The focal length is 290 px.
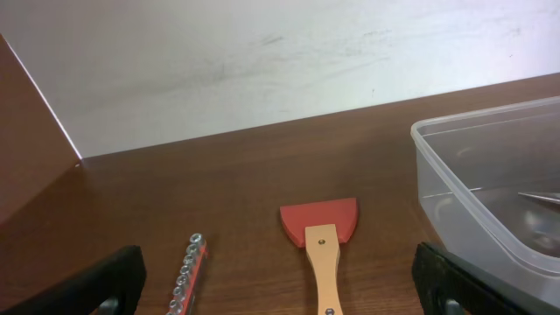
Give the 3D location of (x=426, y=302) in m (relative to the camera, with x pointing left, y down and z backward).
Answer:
(-0.045, 0.045, -0.088)

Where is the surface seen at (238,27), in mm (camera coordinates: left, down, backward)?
(82, -251, -544)

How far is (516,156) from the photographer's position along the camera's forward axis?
30.8 cm

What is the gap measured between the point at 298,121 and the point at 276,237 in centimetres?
33.5

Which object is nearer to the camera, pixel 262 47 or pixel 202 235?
pixel 202 235

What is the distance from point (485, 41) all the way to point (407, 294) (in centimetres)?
53.3

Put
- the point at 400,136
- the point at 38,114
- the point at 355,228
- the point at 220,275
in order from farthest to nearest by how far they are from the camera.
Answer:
1. the point at 38,114
2. the point at 400,136
3. the point at 355,228
4. the point at 220,275

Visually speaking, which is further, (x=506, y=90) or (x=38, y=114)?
(x=38, y=114)

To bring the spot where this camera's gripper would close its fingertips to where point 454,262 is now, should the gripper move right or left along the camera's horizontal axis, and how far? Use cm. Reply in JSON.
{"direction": "right", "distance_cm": 4.7}

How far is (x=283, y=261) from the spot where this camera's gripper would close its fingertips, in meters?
0.22

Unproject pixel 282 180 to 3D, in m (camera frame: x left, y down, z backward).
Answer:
(-0.002, 0.034, -0.438)

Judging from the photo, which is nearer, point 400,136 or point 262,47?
point 400,136

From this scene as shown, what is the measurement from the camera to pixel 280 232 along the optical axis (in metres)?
0.34

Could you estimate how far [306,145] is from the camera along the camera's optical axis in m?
0.52

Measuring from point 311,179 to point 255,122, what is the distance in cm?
26.2

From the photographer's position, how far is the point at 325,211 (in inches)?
13.60

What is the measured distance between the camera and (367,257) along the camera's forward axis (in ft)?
0.95

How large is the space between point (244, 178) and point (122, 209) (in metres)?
0.20

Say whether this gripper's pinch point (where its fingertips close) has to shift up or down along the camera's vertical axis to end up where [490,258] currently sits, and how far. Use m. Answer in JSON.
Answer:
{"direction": "down", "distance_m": 0.035}

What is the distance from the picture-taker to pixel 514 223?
0.29m

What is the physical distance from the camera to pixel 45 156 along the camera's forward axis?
1.981 ft

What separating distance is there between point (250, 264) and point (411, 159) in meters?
0.28

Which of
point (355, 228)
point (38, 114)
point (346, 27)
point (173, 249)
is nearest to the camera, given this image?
point (355, 228)

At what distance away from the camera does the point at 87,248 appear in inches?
15.20

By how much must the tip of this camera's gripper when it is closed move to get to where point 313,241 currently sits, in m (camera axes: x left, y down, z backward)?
(-0.035, 0.054, -0.205)

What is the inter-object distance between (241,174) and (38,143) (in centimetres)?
46.5

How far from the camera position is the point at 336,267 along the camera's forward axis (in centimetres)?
27.0
